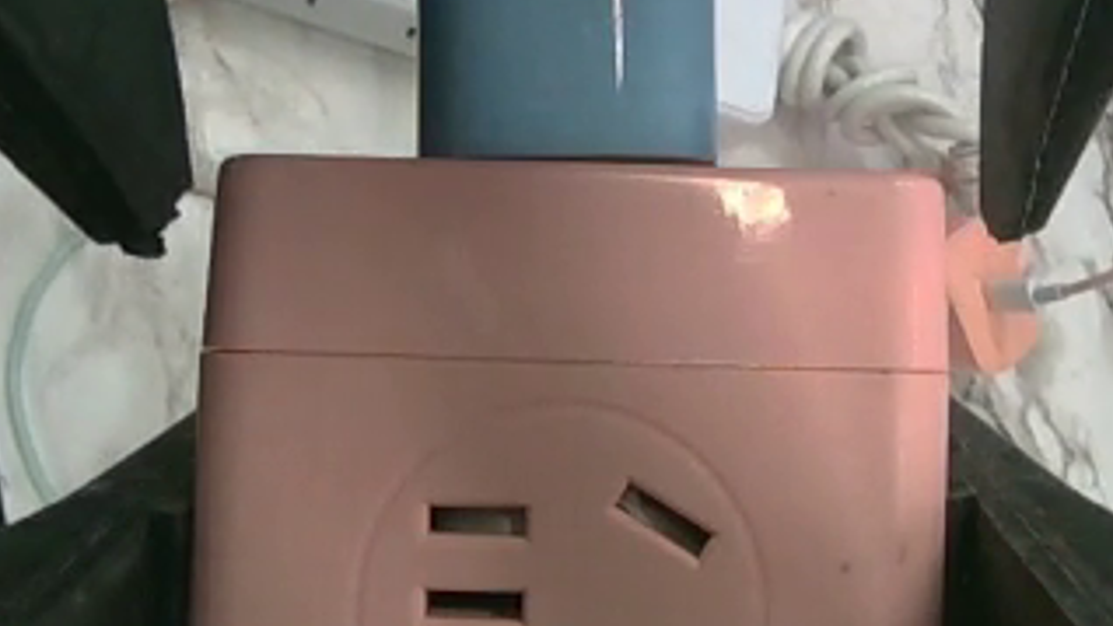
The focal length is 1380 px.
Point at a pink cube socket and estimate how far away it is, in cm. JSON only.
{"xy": [572, 449], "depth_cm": 10.4}
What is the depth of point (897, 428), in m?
0.104
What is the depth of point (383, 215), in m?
0.106
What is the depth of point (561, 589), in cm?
10.3
